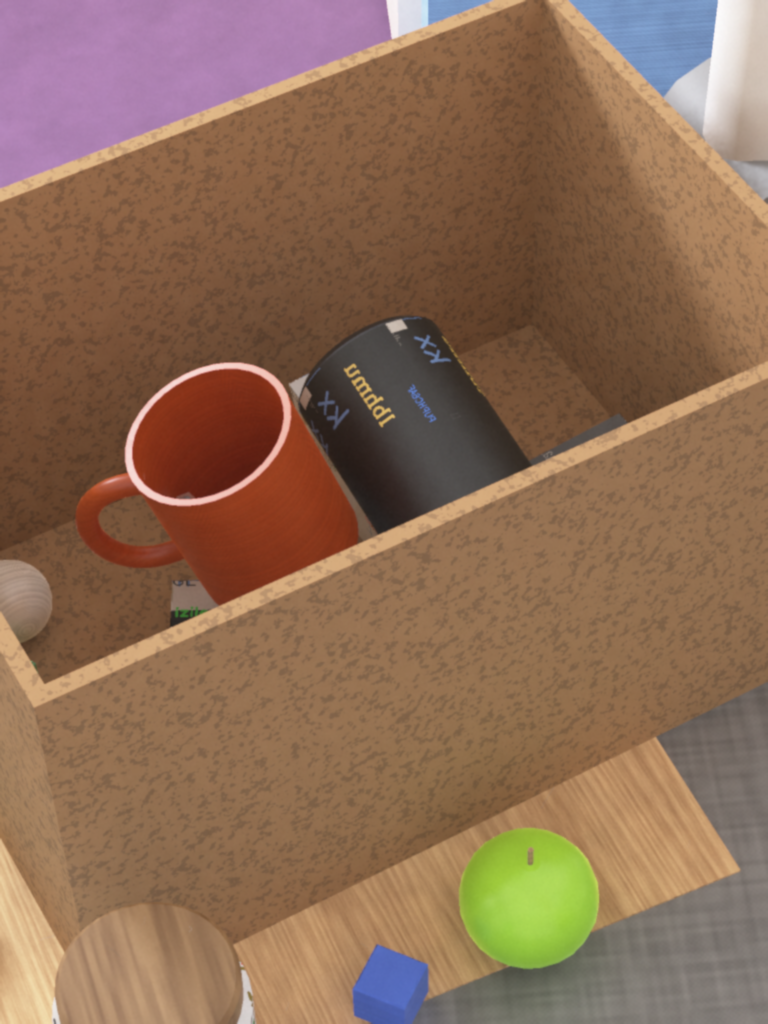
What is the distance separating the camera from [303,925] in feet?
3.744

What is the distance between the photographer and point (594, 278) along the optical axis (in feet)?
4.196

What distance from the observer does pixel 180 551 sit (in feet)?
3.668

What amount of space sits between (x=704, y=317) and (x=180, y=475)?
251mm

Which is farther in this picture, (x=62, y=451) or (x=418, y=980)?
(x=62, y=451)

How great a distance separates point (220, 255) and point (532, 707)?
10.31 inches

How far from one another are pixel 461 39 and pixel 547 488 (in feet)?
0.903

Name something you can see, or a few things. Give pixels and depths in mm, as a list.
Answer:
- block (390, 988): 1093 mm

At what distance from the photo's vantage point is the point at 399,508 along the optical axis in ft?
3.724

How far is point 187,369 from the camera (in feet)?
4.125

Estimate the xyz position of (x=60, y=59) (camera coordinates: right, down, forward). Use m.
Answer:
(-0.354, -0.495, 2.860)

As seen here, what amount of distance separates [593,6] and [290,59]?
37.5 centimetres

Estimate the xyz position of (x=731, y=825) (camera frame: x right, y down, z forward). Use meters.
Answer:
(0.156, 0.140, 1.171)

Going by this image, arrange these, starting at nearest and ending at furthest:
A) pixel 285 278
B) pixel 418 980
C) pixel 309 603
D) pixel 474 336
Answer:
pixel 309 603, pixel 418 980, pixel 285 278, pixel 474 336

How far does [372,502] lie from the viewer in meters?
1.149

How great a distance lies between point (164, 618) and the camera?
1249 mm

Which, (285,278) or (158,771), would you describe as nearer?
(158,771)

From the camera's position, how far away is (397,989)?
1093 mm
